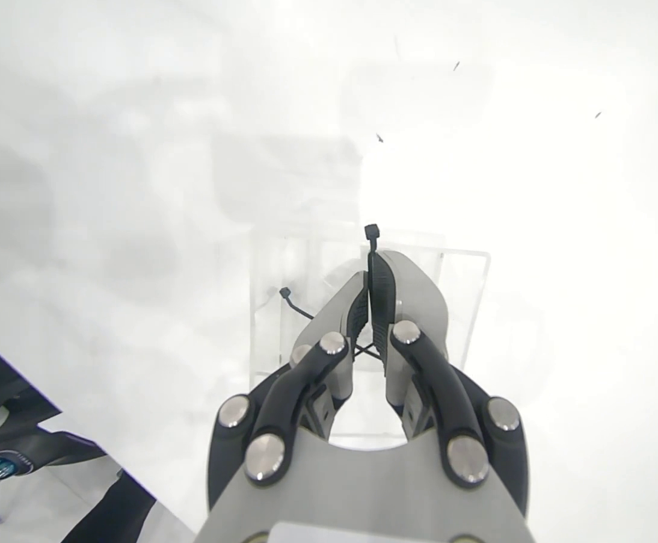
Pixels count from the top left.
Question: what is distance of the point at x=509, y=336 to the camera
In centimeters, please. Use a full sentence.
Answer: Looking through the camera, the point at x=509, y=336 is about 15.1cm away.

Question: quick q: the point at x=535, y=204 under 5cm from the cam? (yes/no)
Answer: no

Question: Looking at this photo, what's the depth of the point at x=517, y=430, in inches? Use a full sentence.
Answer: From where the picture was taken, the point at x=517, y=430 is about 2.3in away.

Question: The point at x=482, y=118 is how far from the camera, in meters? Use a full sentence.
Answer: Looking through the camera, the point at x=482, y=118 is about 0.119m away.

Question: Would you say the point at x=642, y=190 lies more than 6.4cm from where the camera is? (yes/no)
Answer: yes

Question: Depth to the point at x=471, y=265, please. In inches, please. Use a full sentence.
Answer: The point at x=471, y=265 appears at a camera distance of 5.5in.

